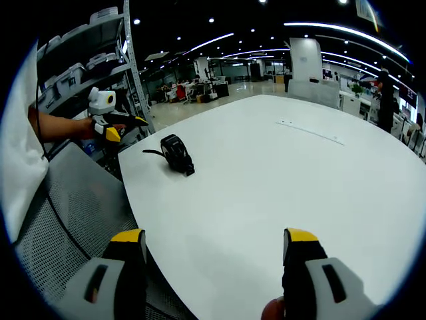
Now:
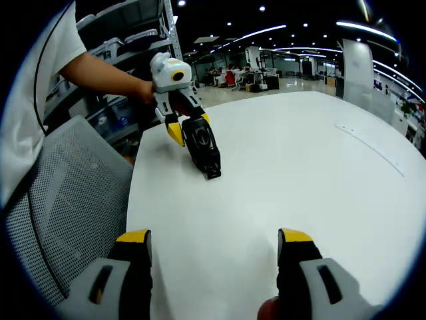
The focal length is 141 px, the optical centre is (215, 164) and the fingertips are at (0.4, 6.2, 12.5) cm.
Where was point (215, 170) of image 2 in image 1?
[190, 169]
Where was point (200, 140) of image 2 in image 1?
[177, 150]
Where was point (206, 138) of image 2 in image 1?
[181, 148]
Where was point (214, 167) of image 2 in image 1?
[189, 167]
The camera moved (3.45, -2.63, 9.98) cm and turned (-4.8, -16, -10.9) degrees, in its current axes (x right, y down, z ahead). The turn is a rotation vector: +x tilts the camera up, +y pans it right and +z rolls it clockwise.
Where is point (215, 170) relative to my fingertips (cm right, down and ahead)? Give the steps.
Same point in image 1: (190, 169)
Lens distortion: small
With the camera's turn undone = (190, 169) rotated by (4.8, 16, 10.9) degrees = (230, 156)
Parallax in x = 230 - 215 = 15 px
Pixels from centre = 230 - 215 = 15 px
Depth = (focal length * move right - pixels from centre * move ahead) / parallax = (141 * 3.45 - 15 * 9.98) / 15 = (486.45 - 149.7) / 15 = 336.75 / 15 = 22.4 cm
Right of the camera = (x - centre x) * depth / focal length = (215 - 215) * 22.4 / 141 = 0.0 cm
Down from the camera = (y - centre y) * depth / focal length = (170 - 164) * 22.4 / 141 = 1.0 cm
From the fingertips = (right, down, depth) - fingertips = (0.0, 1.0, 22.4) - (0.4, 6.2, 12.5) = (-0.4, -5.2, 9.9) cm
Between the fingers? no
